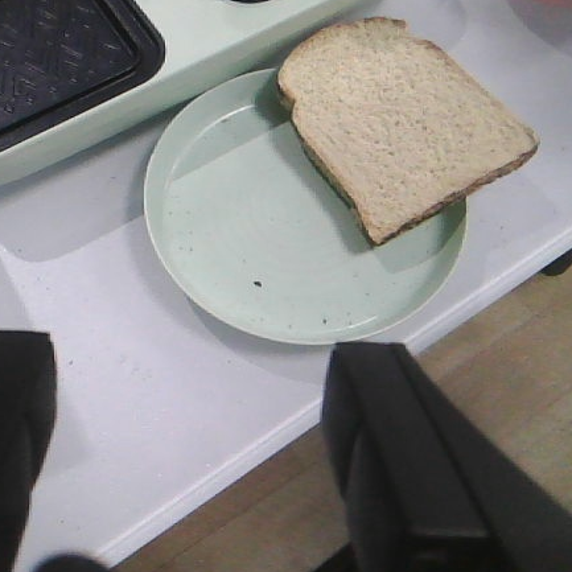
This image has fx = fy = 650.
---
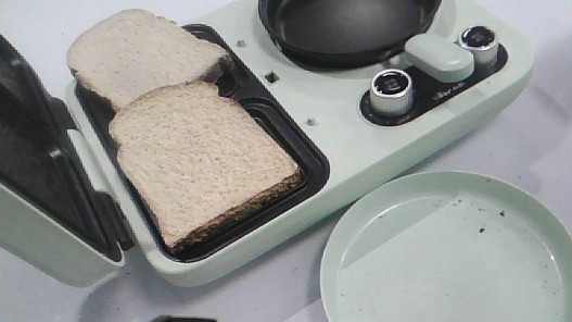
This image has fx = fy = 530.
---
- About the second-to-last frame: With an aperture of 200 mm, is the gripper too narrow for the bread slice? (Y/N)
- N
